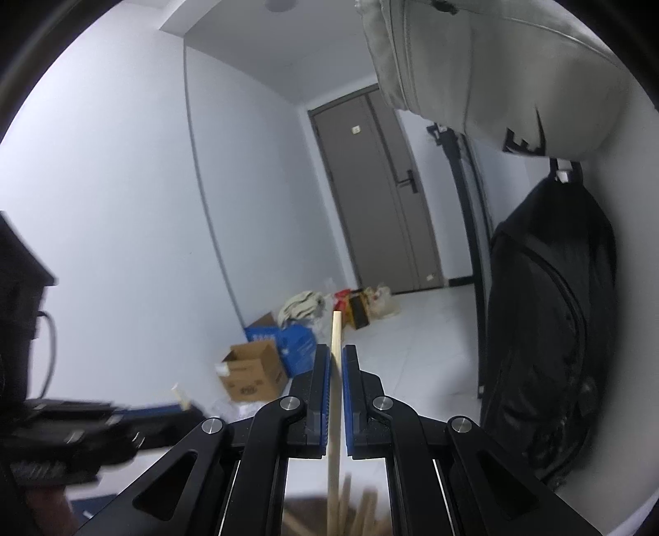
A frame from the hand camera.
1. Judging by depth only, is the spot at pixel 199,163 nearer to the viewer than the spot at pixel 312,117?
Yes.
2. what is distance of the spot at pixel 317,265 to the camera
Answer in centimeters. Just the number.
208.1
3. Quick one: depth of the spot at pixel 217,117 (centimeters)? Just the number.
121.4
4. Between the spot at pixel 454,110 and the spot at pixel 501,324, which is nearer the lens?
spot at pixel 454,110
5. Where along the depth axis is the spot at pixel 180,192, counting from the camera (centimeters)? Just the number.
100.4
